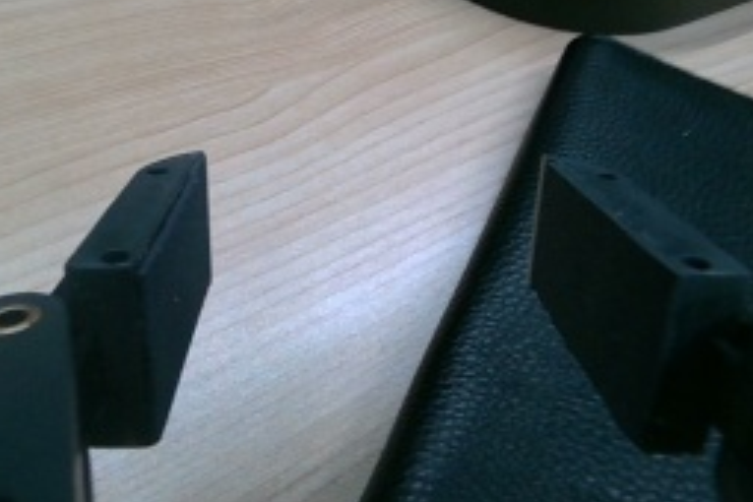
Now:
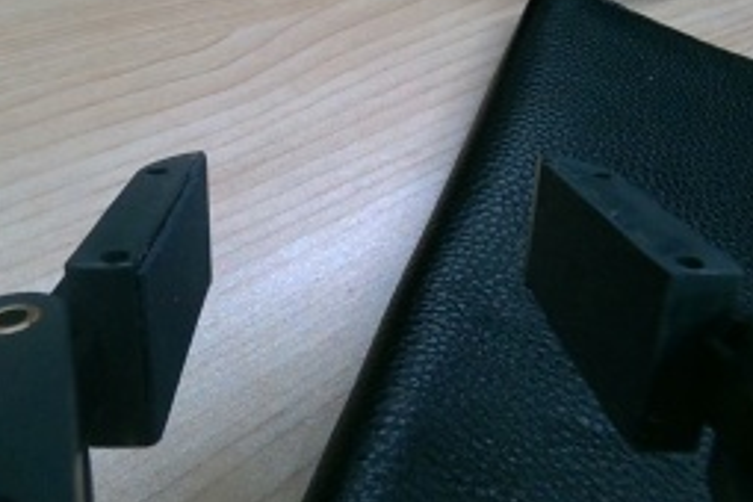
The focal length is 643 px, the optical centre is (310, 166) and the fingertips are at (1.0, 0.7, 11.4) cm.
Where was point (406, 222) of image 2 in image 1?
[439, 279]
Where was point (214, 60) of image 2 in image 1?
[253, 116]
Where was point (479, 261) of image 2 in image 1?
[509, 324]
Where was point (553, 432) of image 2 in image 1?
out of view
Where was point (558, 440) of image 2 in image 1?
out of view
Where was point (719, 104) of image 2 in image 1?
out of view
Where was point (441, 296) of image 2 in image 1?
[470, 361]
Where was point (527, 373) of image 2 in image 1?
[555, 441]
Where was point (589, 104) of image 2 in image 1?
[622, 161]
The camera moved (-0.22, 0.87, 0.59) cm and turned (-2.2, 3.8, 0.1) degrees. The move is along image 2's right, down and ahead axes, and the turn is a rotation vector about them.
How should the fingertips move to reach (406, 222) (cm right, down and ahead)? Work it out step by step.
In image 1: (439, 279)
Lens distortion: small
With the camera's turn undone = (439, 279) rotated by (2.2, -3.8, -0.1) degrees = (395, 252)
Disparity in y = 252 - 222 = 30 px
Pixels from centre = 252 - 166 = 86 px
Depth = (focal length * move down - pixels from centre * move ahead) / disparity = (643 * 0.87 - 86 * 0.59) / 30 = (559.41 - 50.74) / 30 = 508.67 / 30 = 17.0 cm
Right of the camera = (x - centre x) * depth / focal length = (406 - 310) * 17.0 / 643 = 2.5 cm
Down from the camera = (y - centre y) * depth / focal length = (222 - 166) * 17.0 / 643 = 1.5 cm
Offset = (right, down, depth) - fingertips = (2.5, 1.5, 17.0) - (1.0, 0.7, 11.4) = (1.5, 0.8, 5.6) cm
Is that point where the fingertips would close? no
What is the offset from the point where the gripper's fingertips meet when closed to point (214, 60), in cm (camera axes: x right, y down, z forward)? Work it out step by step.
In image 1: (253, 116)
Lens distortion: small
With the camera's turn undone = (253, 116) rotated by (2.2, -3.8, -0.1) degrees = (209, 91)
Disparity in y = 91 - 60 = 31 px
Pixels from centre = 91 - 166 = -75 px
Depth = (focal length * move down - pixels from centre * move ahead) / disparity = (643 * 0.87 - (-75) * 0.59) / 31 = (559.41 - (-44.25)) / 31 = 603.66 / 31 = 19.5 cm
Right of the camera = (x - centre x) * depth / focal length = (214 - 310) * 19.5 / 643 = -2.9 cm
Down from the camera = (y - centre y) * depth / focal length = (60 - 166) * 19.5 / 643 = -3.2 cm
Offset = (right, down, depth) - fingertips = (-2.9, -3.2, 19.5) - (1.0, 0.7, 11.4) = (-3.9, -3.9, 8.1) cm
Is that point where the fingertips would close? no
